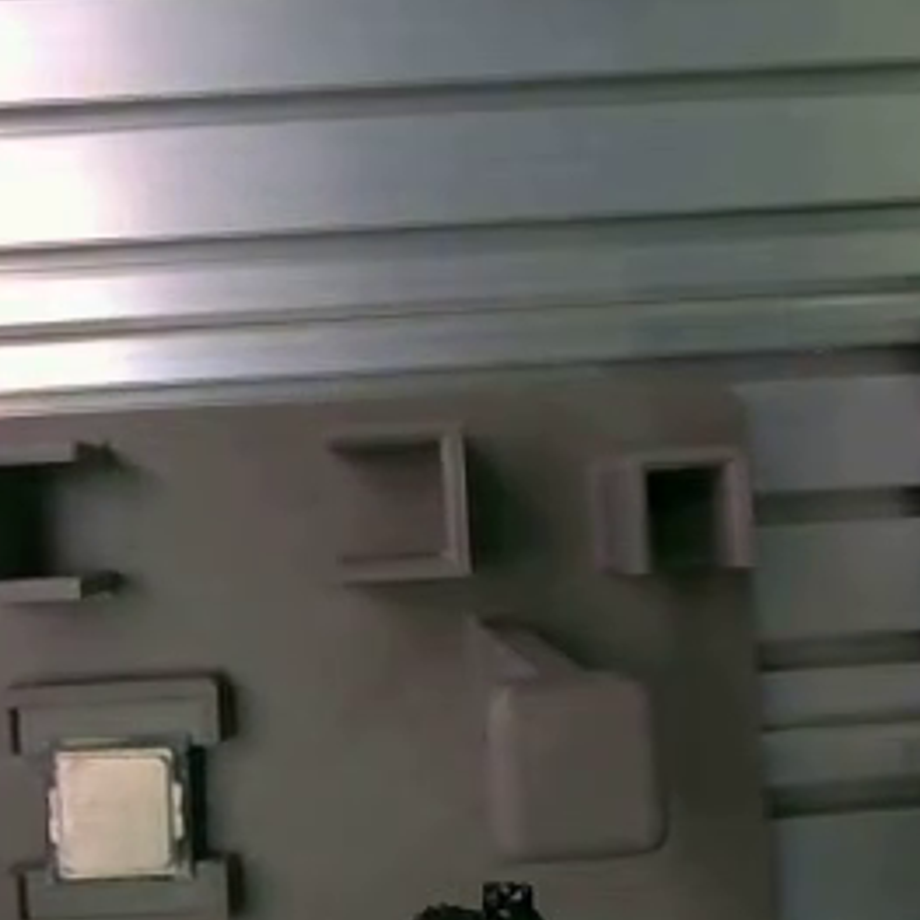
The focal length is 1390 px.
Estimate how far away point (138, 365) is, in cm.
38.2
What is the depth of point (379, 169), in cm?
38.6
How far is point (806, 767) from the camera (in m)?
0.38
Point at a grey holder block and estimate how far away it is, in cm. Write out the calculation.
Position in the image: (673, 512)
Opposite edges: (598, 515), (751, 508)
Size in the image = sqrt((751 - 598)^2 + (515 - 508)^2) = 153 px
True size ≈ 3.9 cm
Depth = focal length * true size / size in the image = 1390 * 3.9 / 153 = 35.4 cm
